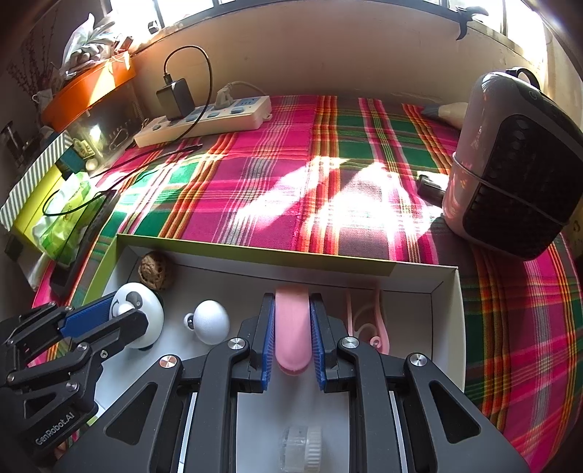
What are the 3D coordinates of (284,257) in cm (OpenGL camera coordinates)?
(-0.3, -0.7, -11.9)

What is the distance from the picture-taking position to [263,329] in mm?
88

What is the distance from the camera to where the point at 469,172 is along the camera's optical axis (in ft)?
0.33

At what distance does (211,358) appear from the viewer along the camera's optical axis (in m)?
0.07

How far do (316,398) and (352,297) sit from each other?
0.203 ft

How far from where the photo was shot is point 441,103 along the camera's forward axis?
0.28 meters

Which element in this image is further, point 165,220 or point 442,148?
point 442,148

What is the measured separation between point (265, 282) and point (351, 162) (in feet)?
0.48

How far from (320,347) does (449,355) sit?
7.2 cm

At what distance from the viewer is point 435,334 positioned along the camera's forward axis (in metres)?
0.10

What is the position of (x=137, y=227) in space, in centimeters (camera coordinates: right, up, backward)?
(-15.7, 1.7, -19.4)

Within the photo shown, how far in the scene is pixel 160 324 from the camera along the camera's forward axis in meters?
0.12

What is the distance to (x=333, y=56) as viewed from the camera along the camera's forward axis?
0.924 ft

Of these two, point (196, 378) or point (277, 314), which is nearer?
point (196, 378)

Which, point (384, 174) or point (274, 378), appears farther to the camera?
point (384, 174)

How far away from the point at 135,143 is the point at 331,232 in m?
0.45

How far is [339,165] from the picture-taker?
0.669 feet

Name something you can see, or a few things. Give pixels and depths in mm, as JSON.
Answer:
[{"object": "pink strip", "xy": [292, 328], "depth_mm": 102}]
